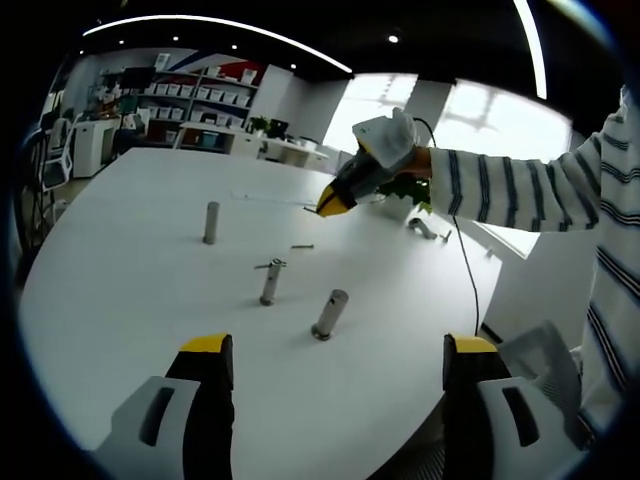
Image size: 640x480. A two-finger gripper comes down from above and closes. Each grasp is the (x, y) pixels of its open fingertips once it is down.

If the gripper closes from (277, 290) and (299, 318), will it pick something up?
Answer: No

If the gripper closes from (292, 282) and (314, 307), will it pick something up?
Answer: No

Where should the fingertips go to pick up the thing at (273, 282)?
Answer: [[241, 276], [292, 287]]

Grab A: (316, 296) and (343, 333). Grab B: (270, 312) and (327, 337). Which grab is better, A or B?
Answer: A

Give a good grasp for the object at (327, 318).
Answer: [[302, 304], [357, 324]]

